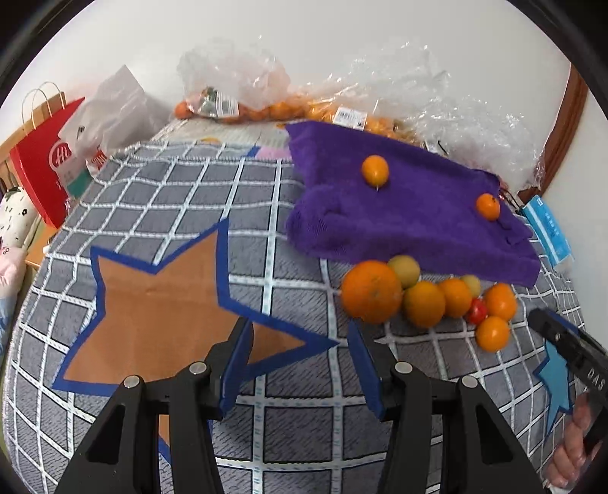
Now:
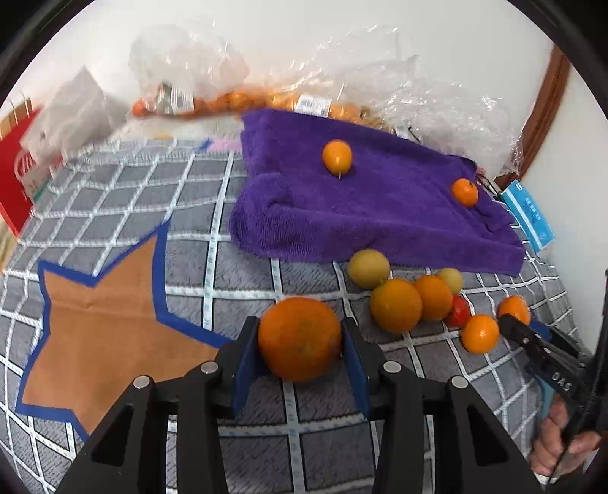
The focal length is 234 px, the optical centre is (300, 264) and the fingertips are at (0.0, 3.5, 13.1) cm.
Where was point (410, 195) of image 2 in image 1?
[438, 208]
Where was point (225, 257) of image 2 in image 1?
[283, 251]
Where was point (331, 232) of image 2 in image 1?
[372, 239]
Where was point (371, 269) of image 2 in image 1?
[404, 272]
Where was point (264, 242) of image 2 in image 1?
[316, 243]
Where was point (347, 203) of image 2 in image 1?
[384, 214]
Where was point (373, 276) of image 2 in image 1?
[405, 278]
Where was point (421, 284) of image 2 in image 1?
[445, 287]
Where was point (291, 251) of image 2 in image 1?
[337, 253]
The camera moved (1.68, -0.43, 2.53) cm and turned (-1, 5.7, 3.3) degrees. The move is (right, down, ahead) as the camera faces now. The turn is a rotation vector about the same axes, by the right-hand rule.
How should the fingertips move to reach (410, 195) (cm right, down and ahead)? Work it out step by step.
Same point in image 1: (438, 208)
Lens distortion: too large to triangulate
Estimated depth ~ 24.4 cm
Right of the camera ~ 12.9 cm
Down from the camera ~ -8.1 cm
From the fingertips = (right, down, depth) - fingertips = (12.9, -8.1, 24.4) - (0.0, 3.5, 13.1) = (12.9, -11.6, 11.3) cm
If I closed now, would that point be between the fingertips? no
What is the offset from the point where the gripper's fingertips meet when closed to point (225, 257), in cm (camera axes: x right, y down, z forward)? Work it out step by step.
Same point in image 1: (283, 251)
Lens distortion: small
Corrected for the turn = (283, 251) rotated by (1, -5.7, -3.3) degrees = (258, 248)
Shift in x = 258 - 225 = 33 px
Pixels from centre = 258 - 300 = -42 px
Depth = (focal length * move right - pixels from centre * move ahead) / shift = (234 * 1.68 - (-42) * 2.53) / 33 = (393.12 - (-106.26)) / 33 = 499.38 / 33 = 15.1 cm
Right of the camera ~ -5.0 cm
Down from the camera ~ -0.5 cm
From the fingertips = (right, down, depth) - fingertips = (-5.0, -0.5, 15.1) - (0.0, 3.5, 13.1) = (-5.0, -4.0, 2.0) cm
If I closed now, would that point be between the fingertips? no
